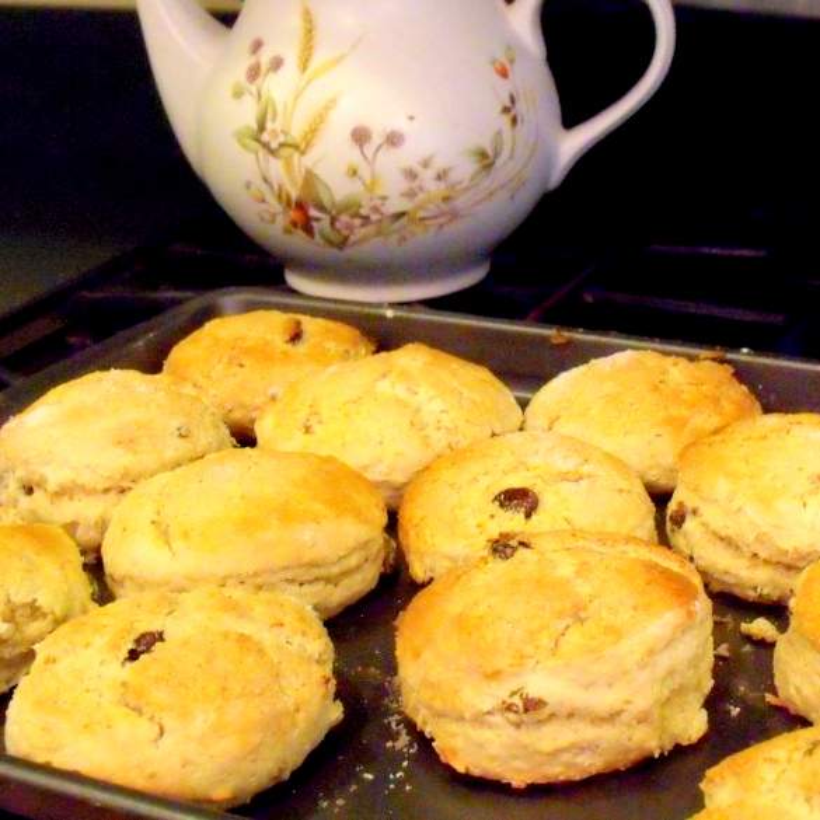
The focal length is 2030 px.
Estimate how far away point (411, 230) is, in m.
0.572
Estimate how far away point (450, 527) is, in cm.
46.5
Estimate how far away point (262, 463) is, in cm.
47.5
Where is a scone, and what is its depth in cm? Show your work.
Location: (557, 659)
Edges: (400, 681), (711, 637)
Apparent size = √((711 - 400)² + (681 - 637)²) = 314 px
True size ≈ 6.3 cm
Distance from the camera = focal length × true size / apparent size = 2030 × 6.3 / 314 = 40.7 cm
